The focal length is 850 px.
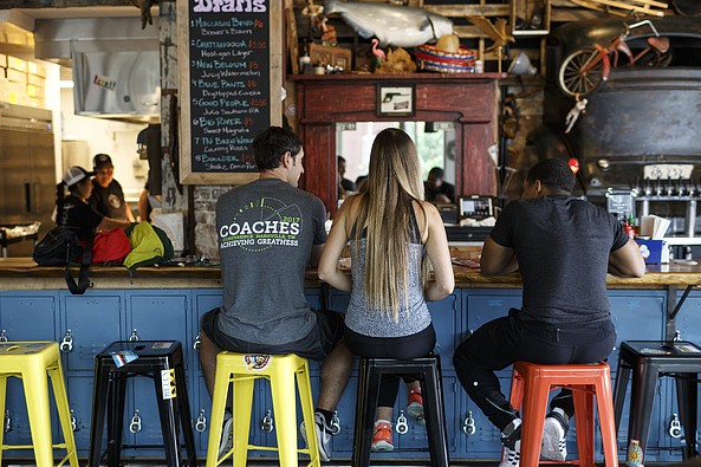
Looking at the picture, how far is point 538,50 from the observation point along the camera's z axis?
742cm

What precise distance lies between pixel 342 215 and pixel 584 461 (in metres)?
1.45

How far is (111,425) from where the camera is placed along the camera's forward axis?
12.1 feet

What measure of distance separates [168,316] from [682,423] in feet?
7.92

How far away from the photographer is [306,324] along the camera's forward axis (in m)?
3.47

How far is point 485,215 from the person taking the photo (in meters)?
6.59

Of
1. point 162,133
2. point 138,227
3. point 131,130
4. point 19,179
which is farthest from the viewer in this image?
point 131,130

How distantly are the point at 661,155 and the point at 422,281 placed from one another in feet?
13.2

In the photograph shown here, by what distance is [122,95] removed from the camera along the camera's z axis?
23.5 feet

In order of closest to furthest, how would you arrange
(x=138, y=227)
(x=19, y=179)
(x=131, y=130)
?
(x=138, y=227), (x=19, y=179), (x=131, y=130)

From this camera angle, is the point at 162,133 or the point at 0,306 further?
the point at 162,133

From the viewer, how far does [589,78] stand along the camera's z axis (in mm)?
6691

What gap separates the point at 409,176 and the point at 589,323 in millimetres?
889

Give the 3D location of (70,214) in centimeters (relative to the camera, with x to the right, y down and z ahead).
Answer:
(-212, -14, 641)

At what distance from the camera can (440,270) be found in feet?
11.0

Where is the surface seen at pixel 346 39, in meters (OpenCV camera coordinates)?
(-0.03, -1.66, 7.35)

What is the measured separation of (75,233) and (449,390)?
190 centimetres

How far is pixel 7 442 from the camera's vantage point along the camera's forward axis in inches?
160

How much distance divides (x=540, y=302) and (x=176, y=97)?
3.25m

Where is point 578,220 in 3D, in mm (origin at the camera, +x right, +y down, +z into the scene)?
(868, -49, 3271)

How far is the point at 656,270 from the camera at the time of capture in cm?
390

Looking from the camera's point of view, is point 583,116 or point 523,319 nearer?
point 523,319
